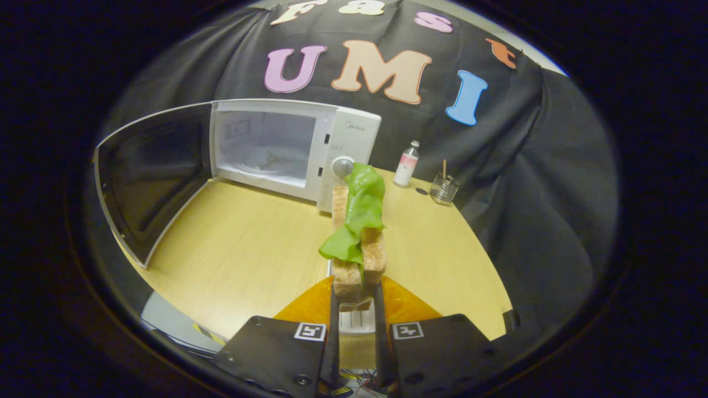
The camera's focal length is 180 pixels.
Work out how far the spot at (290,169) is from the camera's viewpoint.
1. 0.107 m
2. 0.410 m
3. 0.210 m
2
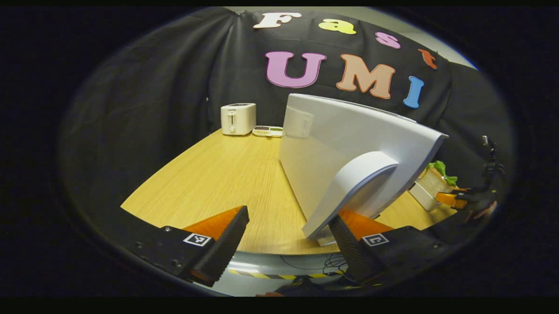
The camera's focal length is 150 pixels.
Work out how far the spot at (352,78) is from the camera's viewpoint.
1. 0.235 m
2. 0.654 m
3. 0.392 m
2
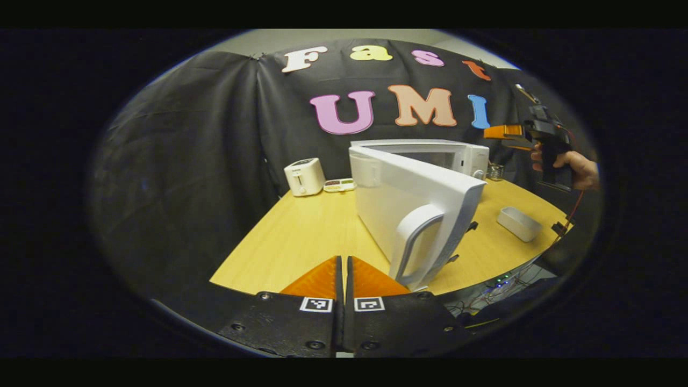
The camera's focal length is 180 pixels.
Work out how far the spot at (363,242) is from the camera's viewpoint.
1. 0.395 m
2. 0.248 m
1
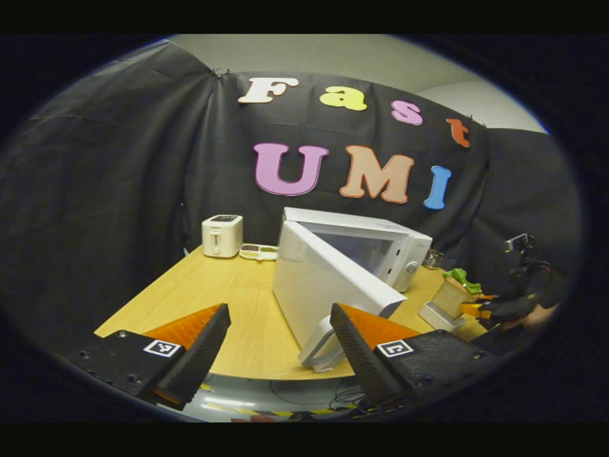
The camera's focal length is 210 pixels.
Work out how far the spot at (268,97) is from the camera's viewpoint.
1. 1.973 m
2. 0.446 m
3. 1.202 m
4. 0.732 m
4
